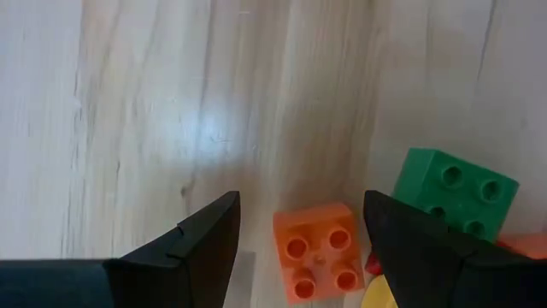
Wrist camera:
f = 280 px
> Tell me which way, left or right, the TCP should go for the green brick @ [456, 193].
right
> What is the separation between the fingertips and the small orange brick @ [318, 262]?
~0.023 m
